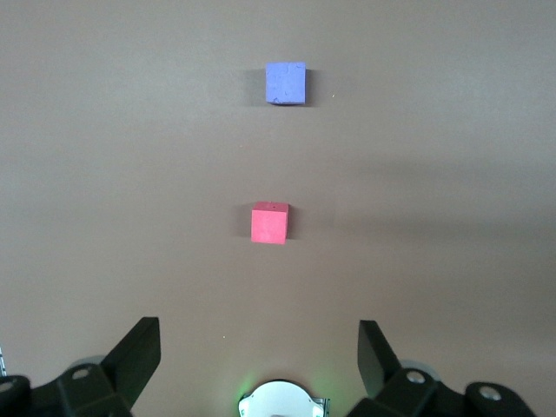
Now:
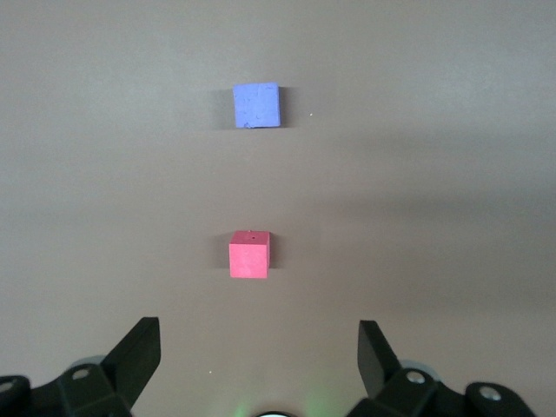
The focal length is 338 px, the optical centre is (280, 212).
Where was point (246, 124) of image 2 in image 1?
[275, 99]
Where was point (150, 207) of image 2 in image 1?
[180, 175]
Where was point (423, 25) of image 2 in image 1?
[440, 18]
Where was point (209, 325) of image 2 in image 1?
[226, 291]
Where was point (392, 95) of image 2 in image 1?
[408, 81]
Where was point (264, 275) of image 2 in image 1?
[282, 241]
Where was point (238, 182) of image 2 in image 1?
[262, 156]
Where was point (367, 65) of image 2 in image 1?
[387, 53]
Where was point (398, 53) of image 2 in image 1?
[416, 43]
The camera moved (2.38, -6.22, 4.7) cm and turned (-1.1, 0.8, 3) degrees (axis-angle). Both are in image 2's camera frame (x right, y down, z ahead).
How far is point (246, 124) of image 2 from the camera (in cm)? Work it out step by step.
Match in image 1: (275, 99)
Lens distortion: small
Without the rotation = (275, 99) rotated by (1.1, -0.8, -3) degrees = (264, 92)
Parallax in y = 92 - 124 = -32 px
Pixels from centre = 92 - 212 = -120 px
Depth = (focal length * move down - pixels from centre * move ahead) / parallax = (338 * (-6.22) - (-120) * 4.7) / (-32) = (-2102.36 - (-564)) / (-32) = -1538.36 / (-32) = 48.1 cm
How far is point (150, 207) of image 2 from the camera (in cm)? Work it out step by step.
Match in image 1: (180, 175)
Lens distortion: small
Without the rotation = (180, 175) rotated by (1.1, -0.8, -3) degrees = (173, 174)
Parallax in y = 174 - 207 = -33 px
Pixels from centre = 174 - 212 = -38 px
Depth = (focal length * move down - pixels from centre * move ahead) / parallax = (338 * (-6.22) - (-38) * 4.7) / (-33) = (-2102.36 - (-178.6)) / (-33) = -1923.76 / (-33) = 58.3 cm
